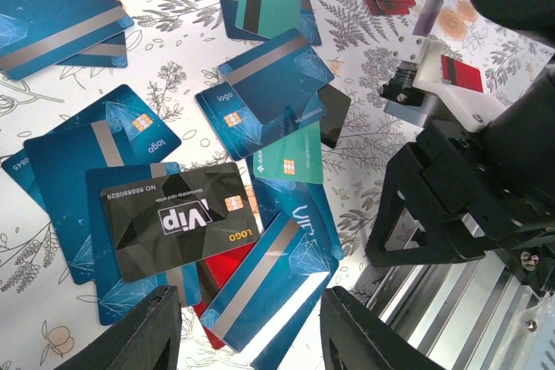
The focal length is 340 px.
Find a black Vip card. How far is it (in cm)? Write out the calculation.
Position in the image: (180, 215)
Edge pixels: (111, 237), (248, 201)
Span in the image = sqrt((248 - 111)^2 + (237 - 201)^2) = 142 px
Physical span ≈ 8.5 cm
Depth = focal length * physical span / span in the image = 340 * 8.5 / 142 = 20.4 cm
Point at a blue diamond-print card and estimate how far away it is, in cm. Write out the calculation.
Position in the image: (277, 76)
Edge pixels: (256, 47), (305, 112)
Span in the image = sqrt((305 - 256)^2 + (112 - 47)^2) = 81 px
Physical span ≈ 6.3 cm
Depth = focal length * physical span / span in the image = 340 * 6.3 / 81 = 26.4 cm
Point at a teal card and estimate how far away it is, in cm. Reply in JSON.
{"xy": [289, 161], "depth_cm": 23.7}
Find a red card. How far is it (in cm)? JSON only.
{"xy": [216, 269], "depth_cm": 19.9}
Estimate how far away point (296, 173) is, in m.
0.237
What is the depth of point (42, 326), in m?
0.163
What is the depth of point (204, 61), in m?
0.239
